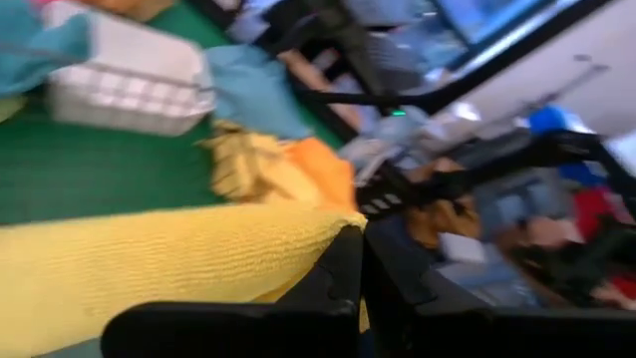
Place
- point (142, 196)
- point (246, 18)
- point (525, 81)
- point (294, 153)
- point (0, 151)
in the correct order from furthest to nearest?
point (525, 81), point (246, 18), point (294, 153), point (142, 196), point (0, 151)

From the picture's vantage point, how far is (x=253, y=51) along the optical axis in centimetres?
69.5

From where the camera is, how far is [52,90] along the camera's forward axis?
14.72 inches

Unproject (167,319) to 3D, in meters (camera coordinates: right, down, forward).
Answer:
(-0.017, 0.016, 0.035)

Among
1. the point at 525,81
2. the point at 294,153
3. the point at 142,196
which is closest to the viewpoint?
the point at 142,196

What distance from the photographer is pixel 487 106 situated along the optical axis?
337.7 centimetres

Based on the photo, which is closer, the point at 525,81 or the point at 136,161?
the point at 136,161

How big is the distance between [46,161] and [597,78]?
3.811 meters

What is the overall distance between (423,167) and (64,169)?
109.3 cm

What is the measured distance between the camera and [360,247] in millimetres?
84

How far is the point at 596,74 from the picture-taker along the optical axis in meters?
2.808

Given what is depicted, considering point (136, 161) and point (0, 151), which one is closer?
point (0, 151)

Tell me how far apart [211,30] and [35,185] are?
0.479 m

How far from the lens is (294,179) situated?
0.593 metres

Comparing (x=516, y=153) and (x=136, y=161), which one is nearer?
(x=136, y=161)

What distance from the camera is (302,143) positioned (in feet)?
2.094

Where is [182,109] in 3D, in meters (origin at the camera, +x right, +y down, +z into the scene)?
(-0.197, -0.102, 0.472)

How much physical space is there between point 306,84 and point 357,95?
0.135 meters

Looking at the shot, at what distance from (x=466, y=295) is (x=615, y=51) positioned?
3.863m

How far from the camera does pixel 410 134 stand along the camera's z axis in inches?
26.45

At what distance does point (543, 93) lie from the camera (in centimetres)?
310.7

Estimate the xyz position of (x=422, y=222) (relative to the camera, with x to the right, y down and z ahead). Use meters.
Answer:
(0.459, 0.193, 1.414)

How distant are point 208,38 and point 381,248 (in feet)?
2.366
